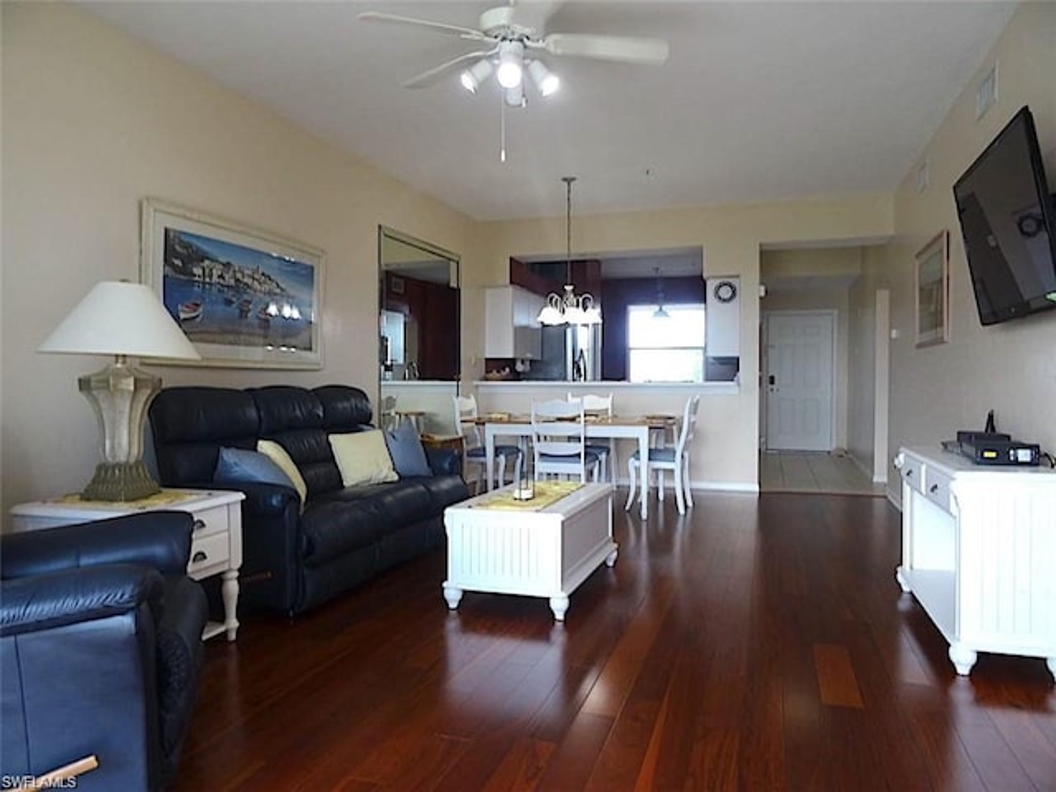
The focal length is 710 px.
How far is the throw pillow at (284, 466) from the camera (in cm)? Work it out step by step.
Opposite edges: (258, 440), (306, 499)
Real size ≈ 37.8 cm
Apparent size = √((306 - 258)² + (499 - 440)²) = 76 px
Depth = focal length × real size / apparent size = 710 × 37.8 / 76 = 353.1 cm
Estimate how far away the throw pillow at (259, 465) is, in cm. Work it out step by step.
Opposite edges: (214, 474), (291, 479)
Real size ≈ 34.4 cm
Apparent size = √((291 - 214)² + (479 - 474)²) = 77 px
Depth = focal length × real size / apparent size = 710 × 34.4 / 77 = 317.2 cm
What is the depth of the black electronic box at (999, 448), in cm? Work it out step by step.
Opposite edges: (957, 446), (1042, 453)
Real size ≈ 31.3 cm
Apparent size = √((1042 - 957)² + (453 - 446)²) = 85 px
Depth = focal length × real size / apparent size = 710 × 31.3 / 85 = 261.4 cm
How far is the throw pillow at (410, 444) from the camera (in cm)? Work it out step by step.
Opposite edges: (400, 420), (417, 477)
Real size ≈ 36.5 cm
Apparent size = √((417 - 400)² + (477 - 420)²) = 59 px
Depth = focal length × real size / apparent size = 710 × 36.5 / 59 = 439.2 cm
